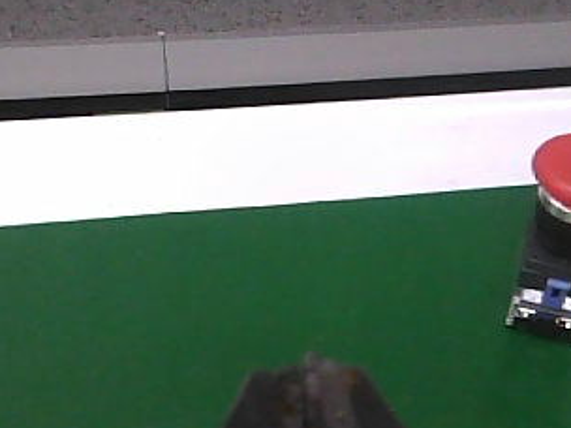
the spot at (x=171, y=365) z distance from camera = 348 millimetres
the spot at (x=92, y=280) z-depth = 380 millimetres
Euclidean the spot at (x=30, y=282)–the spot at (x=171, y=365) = 74 millimetres
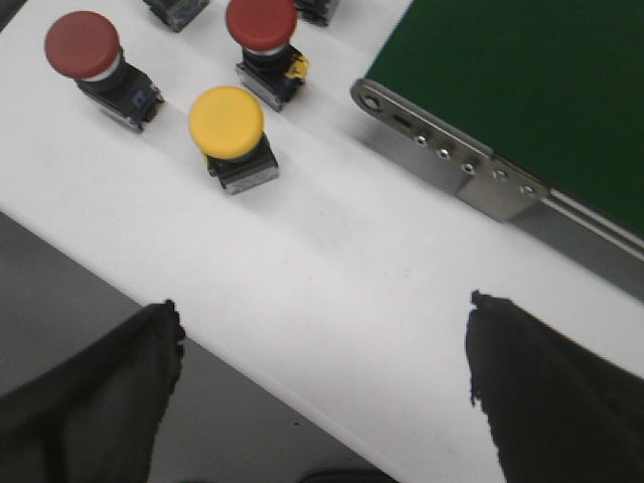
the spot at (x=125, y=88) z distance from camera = 289 millimetres
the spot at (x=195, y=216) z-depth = 313 millimetres
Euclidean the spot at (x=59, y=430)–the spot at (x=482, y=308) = 87 millimetres
